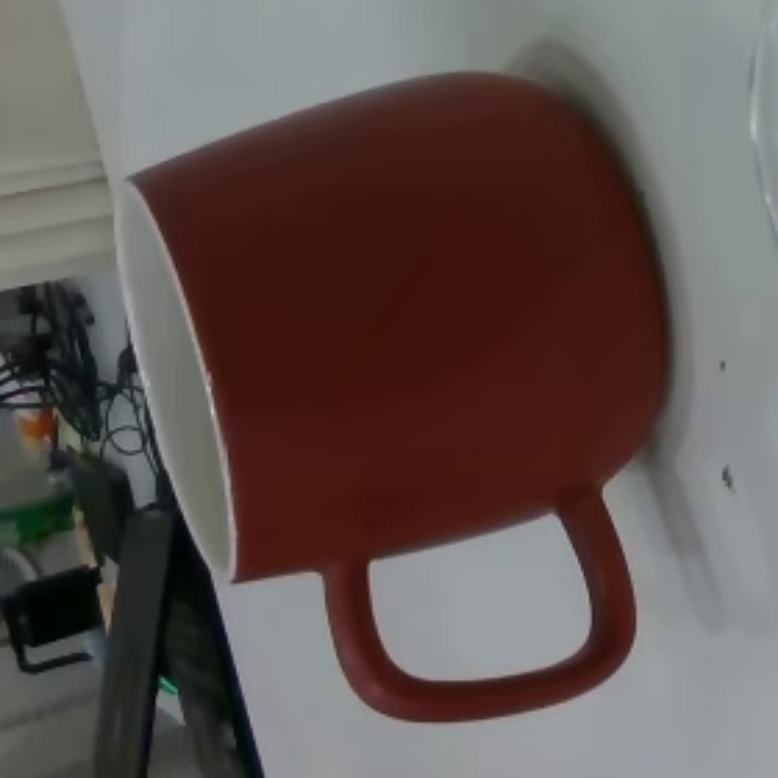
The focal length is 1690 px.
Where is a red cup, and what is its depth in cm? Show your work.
Location: (395, 301)
Opposite edges: (344, 100), (498, 715)
Size in the image = √((498 - 344)² + (715 - 100)²) = 634 px
Real size ≈ 12.1 cm
Depth = focal length × real size / size in the image = 1690 × 12.1 / 634 = 32.3 cm
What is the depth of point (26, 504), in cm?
248.5
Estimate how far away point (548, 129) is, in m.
0.33
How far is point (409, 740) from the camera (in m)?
0.61
